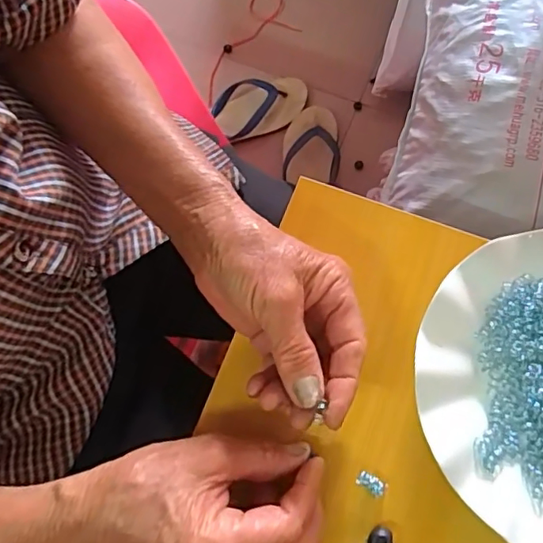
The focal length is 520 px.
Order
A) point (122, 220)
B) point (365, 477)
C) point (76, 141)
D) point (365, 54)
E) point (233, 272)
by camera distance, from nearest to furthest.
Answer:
point (233, 272) < point (365, 477) < point (76, 141) < point (122, 220) < point (365, 54)

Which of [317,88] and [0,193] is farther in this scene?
[317,88]

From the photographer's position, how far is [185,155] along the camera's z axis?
1.120ft

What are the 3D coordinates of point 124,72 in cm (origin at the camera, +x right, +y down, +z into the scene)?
(-9.8, -13.7, 35.6)

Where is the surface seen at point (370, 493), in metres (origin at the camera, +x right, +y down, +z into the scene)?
(0.064, 0.133, 0.343)

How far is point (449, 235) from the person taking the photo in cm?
36.0

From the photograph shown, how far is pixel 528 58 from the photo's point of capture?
430mm

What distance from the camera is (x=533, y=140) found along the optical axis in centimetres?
42.8

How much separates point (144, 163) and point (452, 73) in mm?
316

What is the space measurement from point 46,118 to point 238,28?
69.8cm

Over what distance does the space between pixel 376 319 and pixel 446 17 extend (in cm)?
35.3

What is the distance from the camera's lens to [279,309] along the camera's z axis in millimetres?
298

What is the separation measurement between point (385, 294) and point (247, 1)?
802mm

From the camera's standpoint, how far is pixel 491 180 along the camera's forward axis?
17.65 inches

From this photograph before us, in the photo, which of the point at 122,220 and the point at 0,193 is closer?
the point at 0,193

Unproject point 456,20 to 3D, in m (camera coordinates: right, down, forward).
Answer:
(0.192, -0.261, 0.483)

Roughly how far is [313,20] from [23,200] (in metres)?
0.795

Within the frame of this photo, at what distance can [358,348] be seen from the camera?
1.012ft

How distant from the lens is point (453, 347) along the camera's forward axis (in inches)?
13.21

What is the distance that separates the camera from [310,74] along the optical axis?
92.8 cm

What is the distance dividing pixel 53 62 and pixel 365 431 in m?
0.314

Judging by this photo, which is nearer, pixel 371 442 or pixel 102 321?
pixel 371 442

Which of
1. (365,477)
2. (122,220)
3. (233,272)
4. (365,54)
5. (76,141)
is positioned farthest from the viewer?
(365,54)
